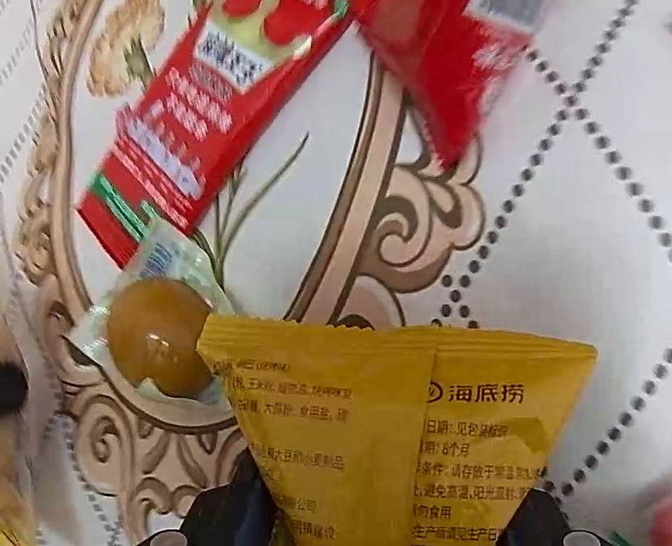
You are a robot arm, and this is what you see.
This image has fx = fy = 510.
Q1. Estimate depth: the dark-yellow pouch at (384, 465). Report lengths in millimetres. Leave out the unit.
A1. 81

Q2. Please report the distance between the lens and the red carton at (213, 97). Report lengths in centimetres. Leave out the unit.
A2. 15.2

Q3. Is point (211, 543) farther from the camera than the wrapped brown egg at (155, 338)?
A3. no

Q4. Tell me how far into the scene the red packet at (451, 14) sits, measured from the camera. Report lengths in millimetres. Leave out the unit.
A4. 116

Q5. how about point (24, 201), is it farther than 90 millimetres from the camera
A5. yes

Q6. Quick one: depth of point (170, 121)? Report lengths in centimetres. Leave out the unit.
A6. 15.8

